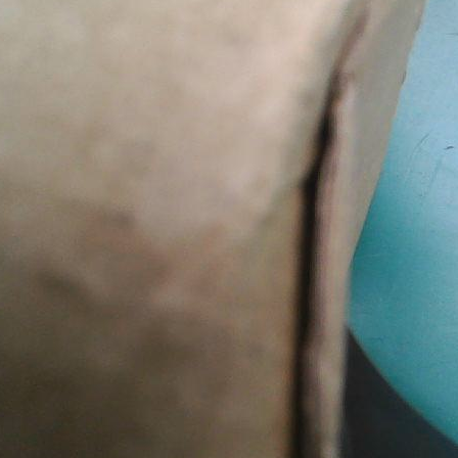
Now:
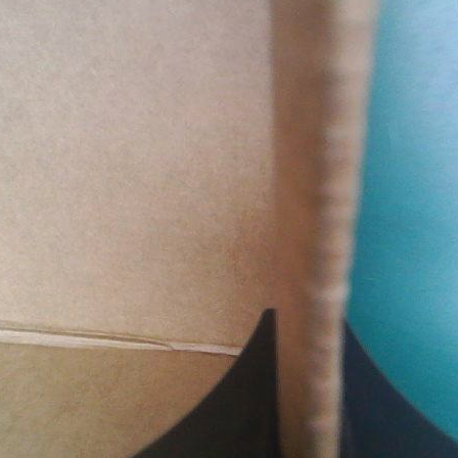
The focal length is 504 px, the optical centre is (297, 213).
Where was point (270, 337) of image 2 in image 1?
on the gripper
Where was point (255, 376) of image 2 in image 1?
on the gripper
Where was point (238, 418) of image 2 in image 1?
on the gripper
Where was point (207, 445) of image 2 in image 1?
on the gripper
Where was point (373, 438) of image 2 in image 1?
on the gripper
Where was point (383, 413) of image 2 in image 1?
on the gripper
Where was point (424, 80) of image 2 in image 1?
out of view
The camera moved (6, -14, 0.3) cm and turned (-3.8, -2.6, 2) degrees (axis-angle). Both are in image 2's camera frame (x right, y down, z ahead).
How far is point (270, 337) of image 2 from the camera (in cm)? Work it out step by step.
Match in image 1: it moves with the camera, so can't triangulate
Estimated depth ≈ 10.2 cm
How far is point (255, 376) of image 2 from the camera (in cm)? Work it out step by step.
Match in image 1: it moves with the camera, so can't triangulate
Estimated depth ≈ 8.8 cm
